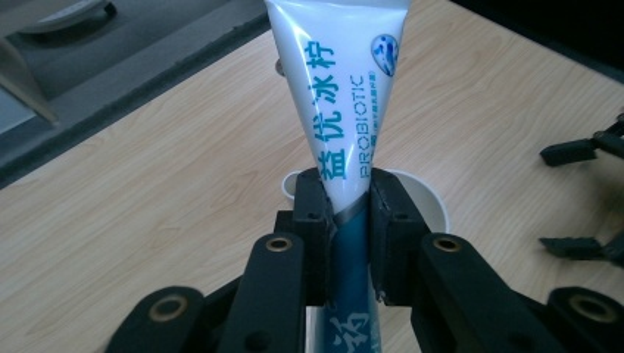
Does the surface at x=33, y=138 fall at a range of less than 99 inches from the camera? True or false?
True

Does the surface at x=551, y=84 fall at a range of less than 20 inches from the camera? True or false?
True

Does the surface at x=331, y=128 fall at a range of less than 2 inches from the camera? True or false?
False

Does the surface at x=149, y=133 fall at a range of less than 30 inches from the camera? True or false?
True

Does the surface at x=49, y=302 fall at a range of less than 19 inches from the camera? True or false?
True

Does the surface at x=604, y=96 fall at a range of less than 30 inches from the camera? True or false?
True

